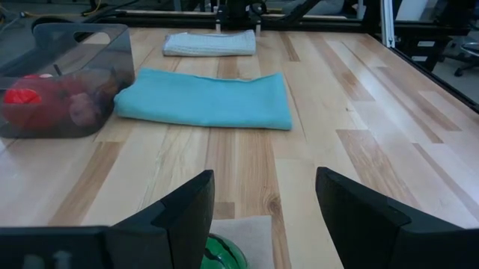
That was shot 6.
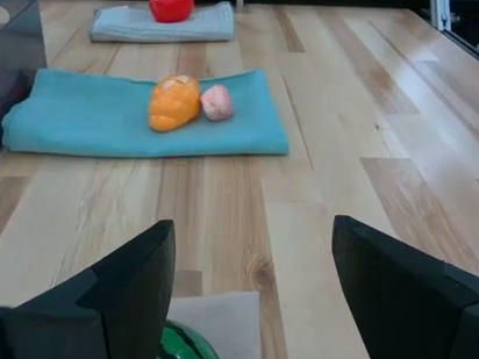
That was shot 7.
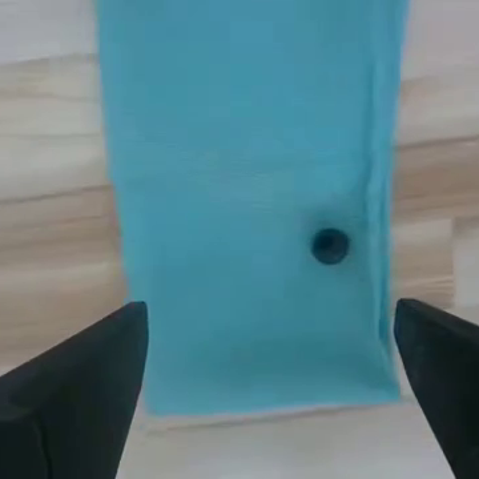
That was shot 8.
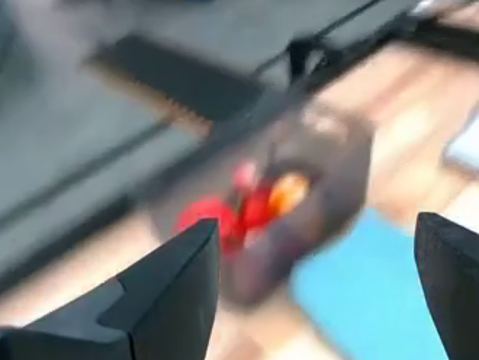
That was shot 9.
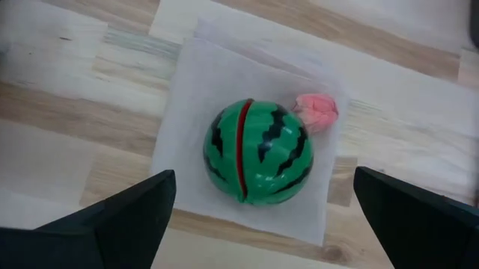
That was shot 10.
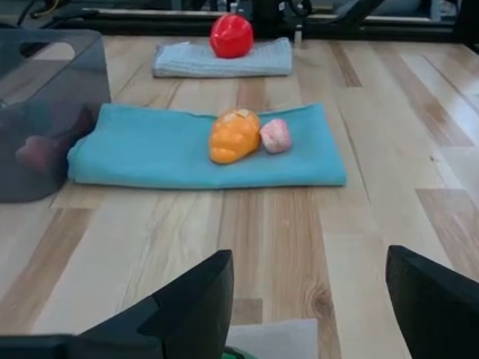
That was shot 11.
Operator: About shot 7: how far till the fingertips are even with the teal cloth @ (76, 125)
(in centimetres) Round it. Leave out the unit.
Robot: 22
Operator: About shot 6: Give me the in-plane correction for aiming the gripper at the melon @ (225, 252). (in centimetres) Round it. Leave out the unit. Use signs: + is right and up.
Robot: -2, -4
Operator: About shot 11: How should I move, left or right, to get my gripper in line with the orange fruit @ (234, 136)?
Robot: left
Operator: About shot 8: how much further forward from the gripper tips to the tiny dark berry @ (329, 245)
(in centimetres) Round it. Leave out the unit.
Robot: 7
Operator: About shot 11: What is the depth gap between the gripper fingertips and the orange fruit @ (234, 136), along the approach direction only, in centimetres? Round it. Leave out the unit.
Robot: 23
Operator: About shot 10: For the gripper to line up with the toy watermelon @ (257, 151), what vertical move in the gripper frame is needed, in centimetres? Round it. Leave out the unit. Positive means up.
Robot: 1
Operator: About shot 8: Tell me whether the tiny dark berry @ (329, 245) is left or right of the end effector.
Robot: right
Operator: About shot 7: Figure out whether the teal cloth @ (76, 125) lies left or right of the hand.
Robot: left
